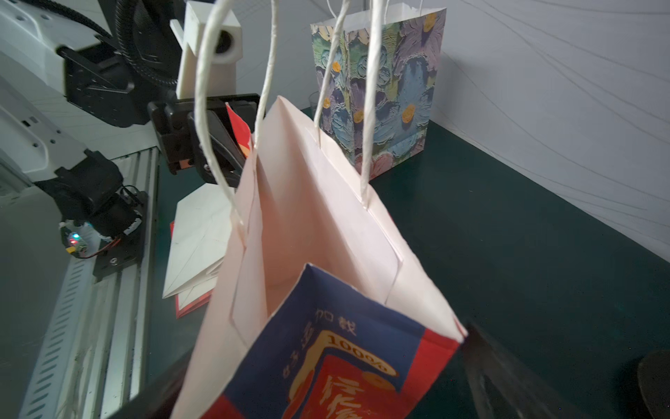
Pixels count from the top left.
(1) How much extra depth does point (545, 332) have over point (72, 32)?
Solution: 0.071 meters
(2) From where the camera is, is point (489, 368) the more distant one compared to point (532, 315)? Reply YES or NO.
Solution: NO
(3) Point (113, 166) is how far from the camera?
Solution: 0.411 meters
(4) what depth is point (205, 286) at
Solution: 0.368 meters
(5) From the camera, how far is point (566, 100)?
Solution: 0.431 meters
